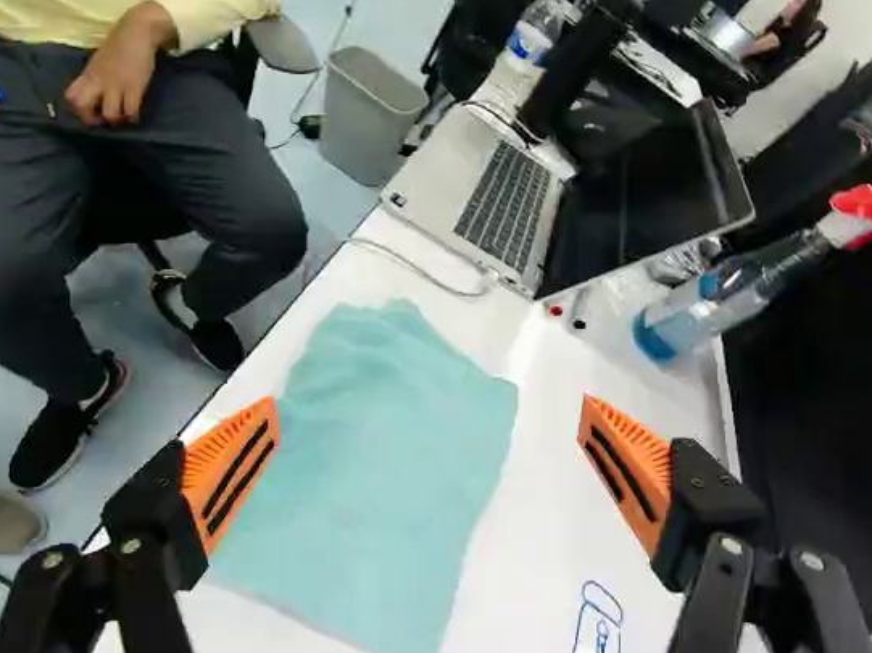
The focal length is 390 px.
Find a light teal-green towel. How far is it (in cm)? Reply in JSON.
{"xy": [348, 536], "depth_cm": 25.9}
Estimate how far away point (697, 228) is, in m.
0.363
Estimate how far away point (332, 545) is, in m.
0.254
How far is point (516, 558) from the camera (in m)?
0.310
